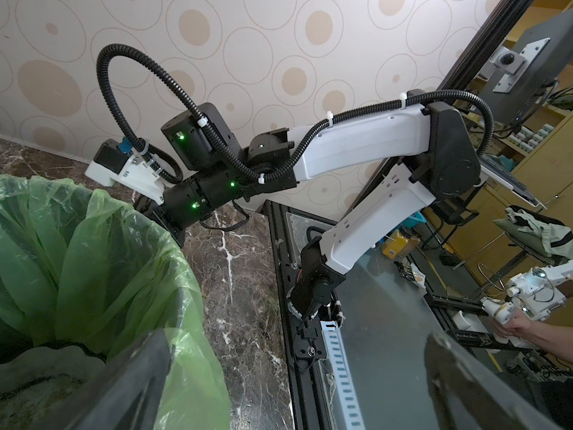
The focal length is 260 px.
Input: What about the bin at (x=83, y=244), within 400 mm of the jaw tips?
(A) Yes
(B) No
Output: A
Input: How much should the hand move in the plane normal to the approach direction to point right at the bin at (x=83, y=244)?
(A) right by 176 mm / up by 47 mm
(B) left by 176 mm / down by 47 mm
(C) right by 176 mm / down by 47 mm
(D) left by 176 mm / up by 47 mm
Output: B
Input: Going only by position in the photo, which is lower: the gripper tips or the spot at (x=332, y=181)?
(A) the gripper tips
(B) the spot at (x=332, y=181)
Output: A
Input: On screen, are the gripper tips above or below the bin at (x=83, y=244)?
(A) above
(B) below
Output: B
